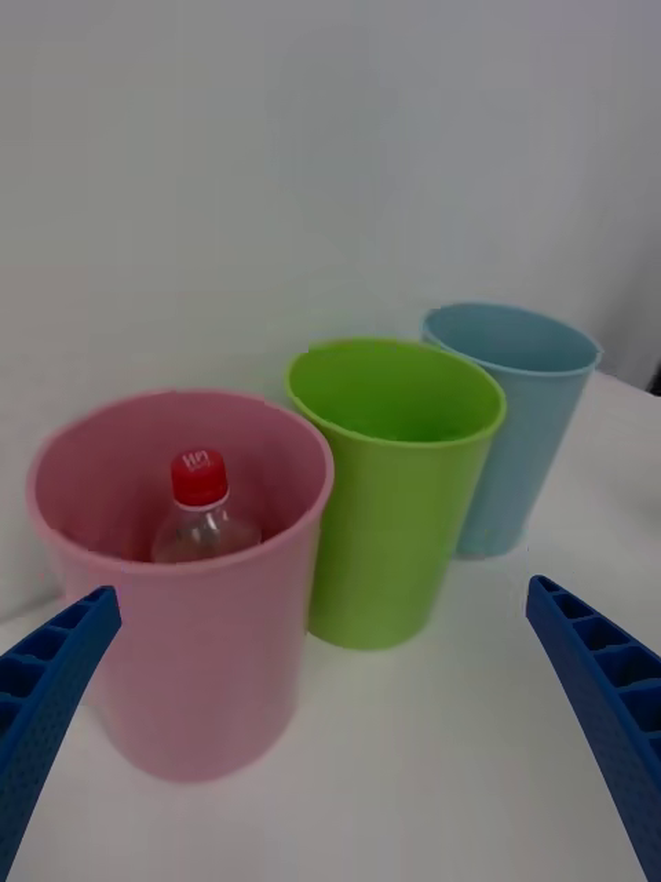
To bring the bottle @ (203, 516) to the middle of the view, should the image content be dragged left or right? -> Right
Assuming x increases rightward, does the red cap @ (198, 476) have a larger x-coordinate than the image's centre pixel? -> No
